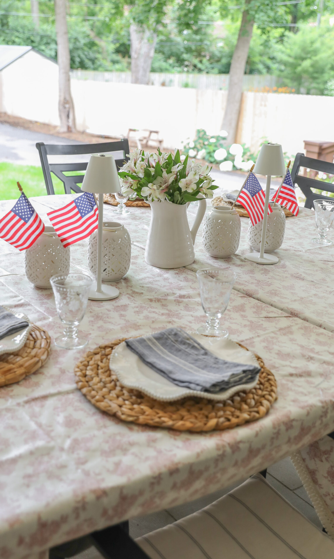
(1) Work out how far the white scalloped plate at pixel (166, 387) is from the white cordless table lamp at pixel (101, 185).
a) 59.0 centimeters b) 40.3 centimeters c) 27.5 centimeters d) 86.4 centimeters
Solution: a
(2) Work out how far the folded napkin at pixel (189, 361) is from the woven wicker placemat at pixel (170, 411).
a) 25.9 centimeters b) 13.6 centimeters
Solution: b
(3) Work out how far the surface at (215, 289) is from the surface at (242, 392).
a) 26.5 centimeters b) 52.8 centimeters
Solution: a
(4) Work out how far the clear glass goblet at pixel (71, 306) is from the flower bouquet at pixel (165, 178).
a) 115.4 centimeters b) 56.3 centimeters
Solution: b
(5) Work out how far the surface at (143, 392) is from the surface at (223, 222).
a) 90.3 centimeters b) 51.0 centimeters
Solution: a
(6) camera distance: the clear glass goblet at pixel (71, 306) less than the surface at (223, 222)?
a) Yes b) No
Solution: a
